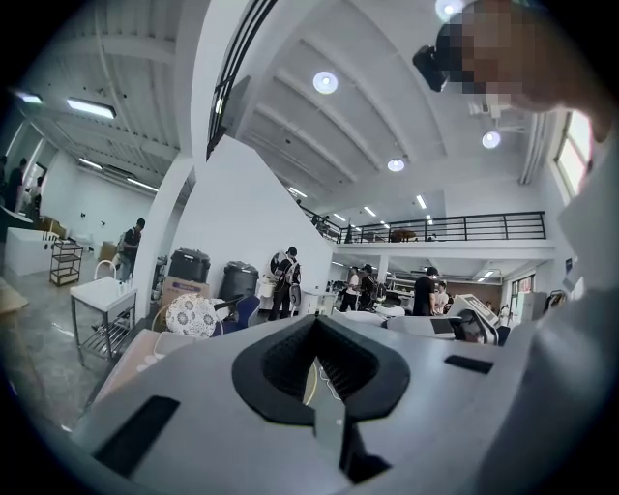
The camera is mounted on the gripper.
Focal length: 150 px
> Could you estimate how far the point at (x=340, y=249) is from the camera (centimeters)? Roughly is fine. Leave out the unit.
660
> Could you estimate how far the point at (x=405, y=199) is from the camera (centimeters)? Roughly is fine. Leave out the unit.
593
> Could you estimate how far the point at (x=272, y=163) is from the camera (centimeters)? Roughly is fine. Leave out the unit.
673
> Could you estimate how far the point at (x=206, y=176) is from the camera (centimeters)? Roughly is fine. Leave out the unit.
240
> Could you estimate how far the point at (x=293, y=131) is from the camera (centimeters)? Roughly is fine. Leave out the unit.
470
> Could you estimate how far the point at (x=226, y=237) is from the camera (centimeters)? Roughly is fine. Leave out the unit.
267
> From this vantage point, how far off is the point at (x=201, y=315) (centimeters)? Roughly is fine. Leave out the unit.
95
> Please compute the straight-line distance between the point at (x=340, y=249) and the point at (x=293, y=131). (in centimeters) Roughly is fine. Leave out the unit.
534
